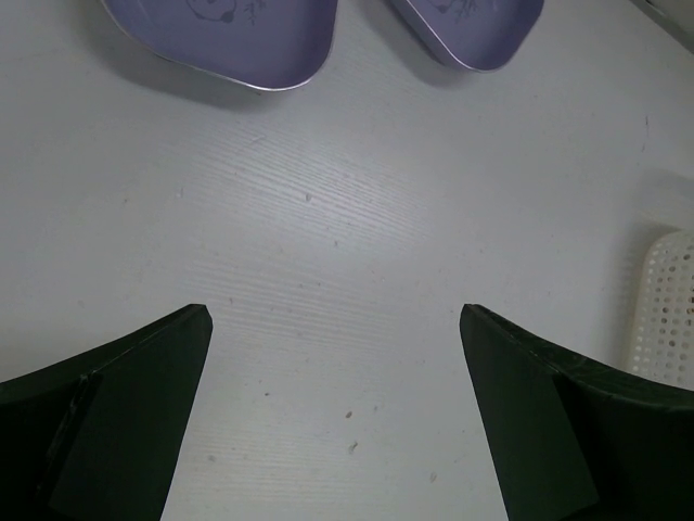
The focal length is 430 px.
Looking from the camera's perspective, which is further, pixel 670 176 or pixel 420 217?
pixel 670 176

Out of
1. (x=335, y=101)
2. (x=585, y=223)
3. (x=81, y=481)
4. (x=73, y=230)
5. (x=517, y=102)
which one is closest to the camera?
(x=81, y=481)

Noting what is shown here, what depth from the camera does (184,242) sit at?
0.278m

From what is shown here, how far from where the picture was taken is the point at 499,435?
0.378 ft

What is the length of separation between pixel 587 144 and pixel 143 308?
44.8cm

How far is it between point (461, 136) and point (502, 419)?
0.308m

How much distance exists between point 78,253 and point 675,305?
0.534 m

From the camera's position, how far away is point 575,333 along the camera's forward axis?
1.458 ft

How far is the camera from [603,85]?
45.4cm

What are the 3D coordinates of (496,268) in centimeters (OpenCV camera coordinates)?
(13.6, 0.2, 39.4)

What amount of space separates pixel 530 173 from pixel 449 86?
11.9 centimetres

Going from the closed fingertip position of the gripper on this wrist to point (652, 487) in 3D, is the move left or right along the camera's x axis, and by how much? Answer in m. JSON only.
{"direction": "right", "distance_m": 0.049}

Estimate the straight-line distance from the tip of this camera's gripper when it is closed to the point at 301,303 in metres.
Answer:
0.168

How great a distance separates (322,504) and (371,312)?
15.3 centimetres

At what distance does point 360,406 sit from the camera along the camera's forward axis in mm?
338

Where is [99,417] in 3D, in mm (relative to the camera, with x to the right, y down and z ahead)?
(-51, 31, 85)

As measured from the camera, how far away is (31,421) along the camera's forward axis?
0.067 meters

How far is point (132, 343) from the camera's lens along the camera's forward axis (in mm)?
104

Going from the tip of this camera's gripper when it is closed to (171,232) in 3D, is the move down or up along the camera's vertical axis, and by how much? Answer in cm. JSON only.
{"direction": "up", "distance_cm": 3.8}

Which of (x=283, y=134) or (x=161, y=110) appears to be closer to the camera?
(x=161, y=110)

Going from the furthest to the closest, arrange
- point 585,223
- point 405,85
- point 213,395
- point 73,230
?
point 585,223 → point 405,85 → point 213,395 → point 73,230

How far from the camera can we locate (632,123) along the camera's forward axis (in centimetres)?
47.7

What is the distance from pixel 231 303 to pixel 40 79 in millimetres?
172

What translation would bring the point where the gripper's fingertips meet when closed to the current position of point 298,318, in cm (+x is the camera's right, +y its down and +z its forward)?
(-3.2, 2.2, 16.4)

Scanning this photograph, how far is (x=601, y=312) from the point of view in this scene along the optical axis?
46.2 centimetres

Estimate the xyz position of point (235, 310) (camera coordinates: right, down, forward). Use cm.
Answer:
(-7.9, 3.1, 29.4)
